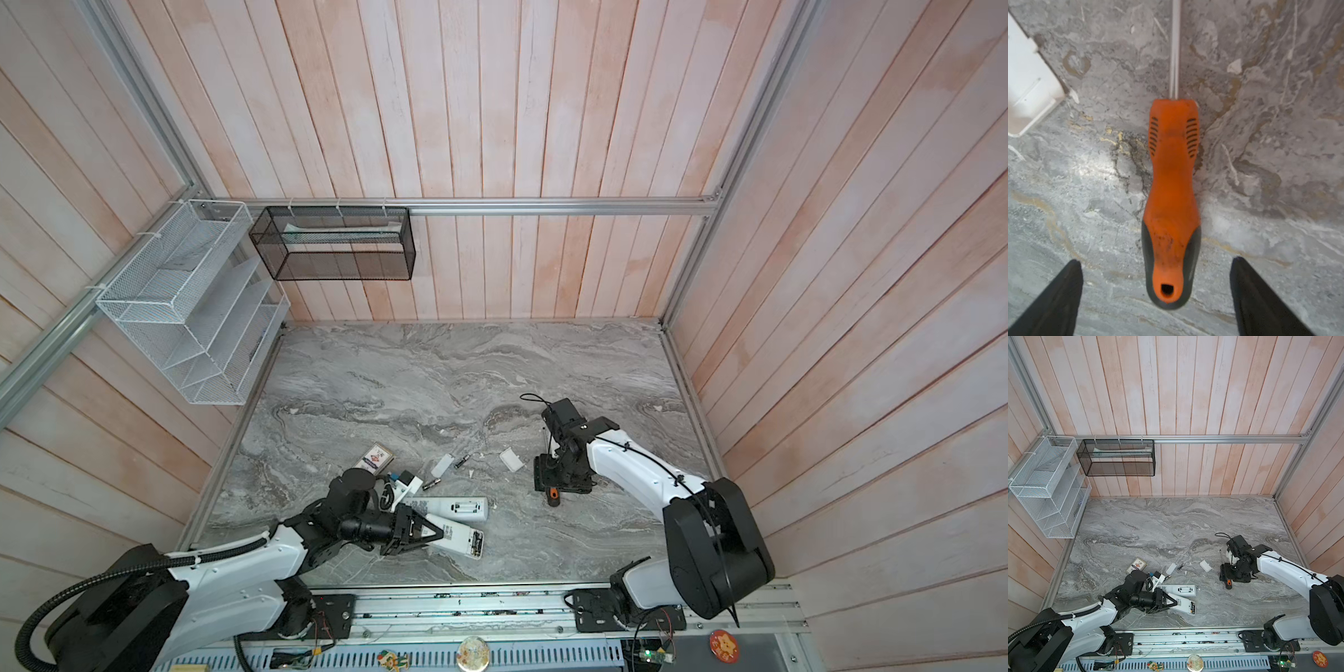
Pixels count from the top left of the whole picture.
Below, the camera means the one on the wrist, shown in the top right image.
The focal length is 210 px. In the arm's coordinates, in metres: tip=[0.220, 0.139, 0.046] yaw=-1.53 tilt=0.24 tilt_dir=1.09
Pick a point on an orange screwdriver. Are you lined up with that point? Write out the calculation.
Orange screwdriver: at (1172, 192)
Going straight down, the gripper lands at: (1155, 259)
Error right in the picture ≈ 0.006 m
Error up in the picture ≈ 0.030 m
Picture right, in the arm's axes = (cos(yaw), sin(yaw)) = (cos(-1.53), sin(-1.53)) = (0.041, -0.999)
Picture up, in the arm's axes = (-sin(yaw), cos(yaw)) = (0.999, 0.041)
Move = error right * picture right + error up * picture up = 0.006 * (0.041, -0.999) + 0.030 * (0.999, 0.041) = (0.030, -0.005) m
Target = tip + move = (0.220, 0.139) + (0.030, -0.005) = (0.250, 0.134) m
Length of the move = sqrt(0.030^2 + (-0.005)^2) = 0.030 m
Lined up (within 0.02 m)? 0.030 >= 0.02, so no
